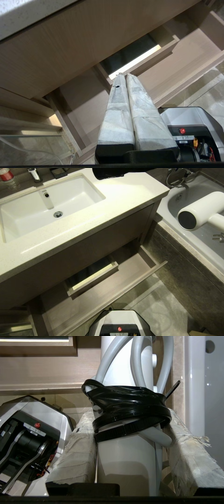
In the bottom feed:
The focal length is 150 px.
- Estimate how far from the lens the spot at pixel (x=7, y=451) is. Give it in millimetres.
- 868 mm.
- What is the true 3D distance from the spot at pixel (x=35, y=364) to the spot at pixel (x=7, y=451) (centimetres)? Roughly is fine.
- 52 cm.
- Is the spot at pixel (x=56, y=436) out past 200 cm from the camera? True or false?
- False.
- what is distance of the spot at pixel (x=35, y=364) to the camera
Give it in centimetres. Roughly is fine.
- 81 cm.
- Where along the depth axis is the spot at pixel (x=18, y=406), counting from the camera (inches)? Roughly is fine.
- 32 in.
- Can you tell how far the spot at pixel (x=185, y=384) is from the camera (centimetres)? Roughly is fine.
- 53 cm.
